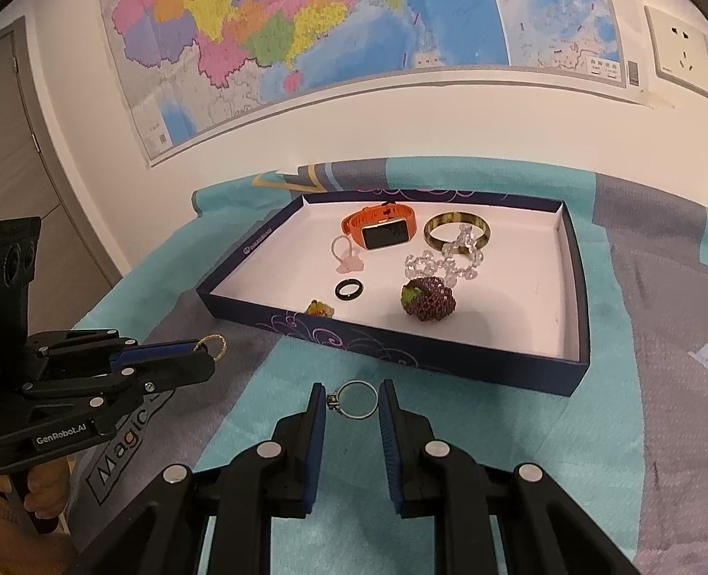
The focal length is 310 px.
**Question:** i need the depth for the surface at (497, 106)
[centimetres] Roughly is fine. Number only.
**Answer:** 27

**Question:** Let me know the depth of the surface at (113, 214). [centimetres] Roughly is fine. Number only.
**Answer:** 93

**Question:** Quick one: depth of the surface at (160, 131)? [centimetres] Roughly is fine. Number only.
**Answer:** 52

**Question:** Compare the depth of the surface at (142, 273) and the surface at (450, 416). Which is farther?
**Answer:** surface at (142, 273)

**Question:** Give me the range from the camera to the surface at (166, 277). [centimetres] Roughly is fine. Number only.
**Answer:** 37

